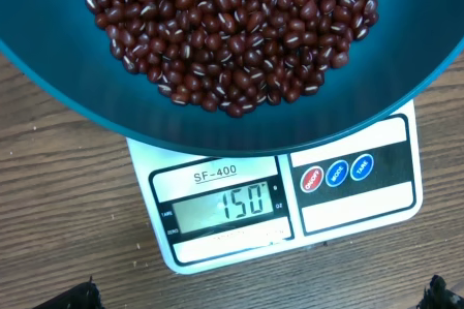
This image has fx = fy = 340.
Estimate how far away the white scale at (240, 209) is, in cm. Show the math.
Actual span ≈ 15.2 cm
Edges: (147, 208), (419, 171)
Span in pixels = √((419 − 147)² + (208 − 171)²) = 275 px
Distance = focal length × actual span ÷ span in pixels = 340 × 15.2 ÷ 275 = 18.8 cm
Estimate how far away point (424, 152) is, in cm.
20.7
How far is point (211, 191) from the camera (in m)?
0.180
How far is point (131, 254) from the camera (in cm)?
19.9
